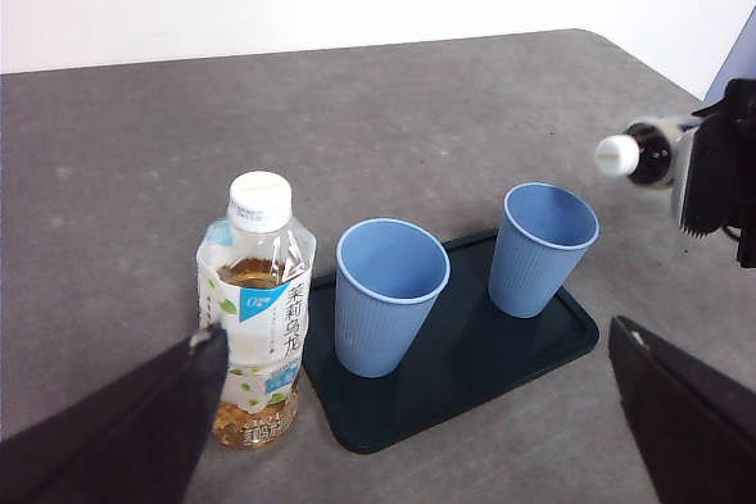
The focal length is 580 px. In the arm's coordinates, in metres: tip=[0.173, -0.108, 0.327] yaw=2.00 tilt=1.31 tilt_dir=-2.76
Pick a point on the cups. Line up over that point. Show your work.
Cups: at (547, 249)
Going straight down, the gripper lands: below the picture
Error right in the picture ≈ 0.138 m
Error up in the picture ≈ 0.279 m
Picture right, in the arm's axes = (cos(yaw), sin(yaw)) = (cos(2.00), sin(2.00)) = (-0.416, 0.909)
Picture up, in the arm's axes = (-sin(yaw), cos(yaw)) = (-0.909, -0.416)
Move = error right × picture right + error up × picture up = 0.138 × (-0.416, 0.909) + 0.279 × (-0.909, -0.416) = (-0.311, 0.009) m
Target = tip + move = (0.173, -0.108) + (-0.311, 0.009) = (-0.138, -0.099) m
Length of the move = √((-0.311)² + 0.009²) = 0.311 m
Lined up already (within 0.02 m)? 0.311 ≥ 0.02, so no
